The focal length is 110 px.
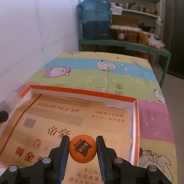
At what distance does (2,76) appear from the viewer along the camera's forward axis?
29.1 cm

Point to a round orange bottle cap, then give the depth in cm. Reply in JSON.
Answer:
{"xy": [82, 150], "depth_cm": 10.1}

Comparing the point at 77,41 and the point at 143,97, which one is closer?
the point at 143,97

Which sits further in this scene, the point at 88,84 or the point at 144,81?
the point at 144,81

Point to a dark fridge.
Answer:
[183, 33]

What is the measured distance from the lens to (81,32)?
0.944 metres

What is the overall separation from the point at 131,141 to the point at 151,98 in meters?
0.170

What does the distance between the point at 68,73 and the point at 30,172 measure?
39.1 centimetres

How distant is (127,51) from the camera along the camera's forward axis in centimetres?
154.3

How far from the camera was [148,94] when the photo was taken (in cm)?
32.3

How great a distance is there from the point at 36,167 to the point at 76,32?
3.192 ft

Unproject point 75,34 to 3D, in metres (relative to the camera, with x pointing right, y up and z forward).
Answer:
(-0.126, 0.478, 0.841)

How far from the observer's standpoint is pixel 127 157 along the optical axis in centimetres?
16.8

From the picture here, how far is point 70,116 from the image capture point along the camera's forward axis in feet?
0.809

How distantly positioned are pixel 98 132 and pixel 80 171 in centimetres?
8.5

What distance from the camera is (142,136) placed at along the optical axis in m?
0.206

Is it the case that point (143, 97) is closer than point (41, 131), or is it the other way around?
point (41, 131)

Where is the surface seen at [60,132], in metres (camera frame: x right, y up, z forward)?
(-0.063, -0.079, 0.210)

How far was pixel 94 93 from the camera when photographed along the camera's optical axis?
27.3cm
